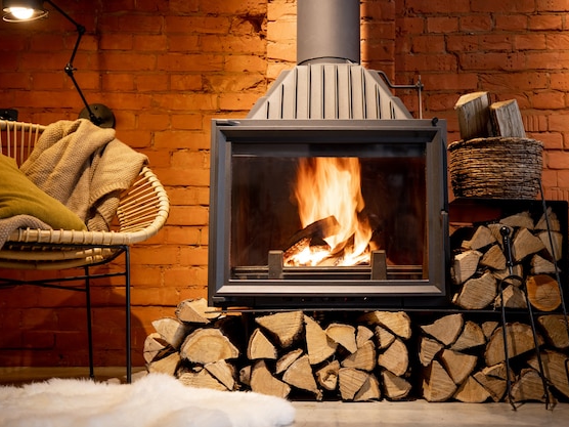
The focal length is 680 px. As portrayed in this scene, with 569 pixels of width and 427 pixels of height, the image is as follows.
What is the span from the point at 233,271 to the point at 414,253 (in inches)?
21.2

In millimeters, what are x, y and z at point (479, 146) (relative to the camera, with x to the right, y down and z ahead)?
(583, -199, 2031)

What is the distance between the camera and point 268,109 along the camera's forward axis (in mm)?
2115

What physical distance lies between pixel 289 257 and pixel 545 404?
0.82 m

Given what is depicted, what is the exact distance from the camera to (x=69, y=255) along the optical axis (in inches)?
79.0

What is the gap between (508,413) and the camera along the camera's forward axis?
173 centimetres

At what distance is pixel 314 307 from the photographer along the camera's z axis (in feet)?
6.35

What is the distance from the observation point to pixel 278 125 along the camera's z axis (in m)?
2.00

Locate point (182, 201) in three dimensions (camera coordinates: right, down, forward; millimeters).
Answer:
(-398, -48, 2679)

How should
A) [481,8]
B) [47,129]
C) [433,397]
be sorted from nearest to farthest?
[433,397], [47,129], [481,8]

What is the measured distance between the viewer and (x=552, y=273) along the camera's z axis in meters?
1.94

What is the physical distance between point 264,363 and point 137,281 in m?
0.91

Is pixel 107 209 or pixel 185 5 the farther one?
pixel 185 5

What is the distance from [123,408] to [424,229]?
0.98 m

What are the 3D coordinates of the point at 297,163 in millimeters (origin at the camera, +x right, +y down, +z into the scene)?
(39, -152, 2066)

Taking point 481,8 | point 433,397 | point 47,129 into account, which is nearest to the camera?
point 433,397

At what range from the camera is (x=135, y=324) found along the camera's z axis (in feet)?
8.67

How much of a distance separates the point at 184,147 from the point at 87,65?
514 millimetres

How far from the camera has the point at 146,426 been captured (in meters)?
1.39

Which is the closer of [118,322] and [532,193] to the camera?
[532,193]

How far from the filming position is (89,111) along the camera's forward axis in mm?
2692

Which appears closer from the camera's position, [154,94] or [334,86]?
[334,86]

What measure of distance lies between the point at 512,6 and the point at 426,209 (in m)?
1.19
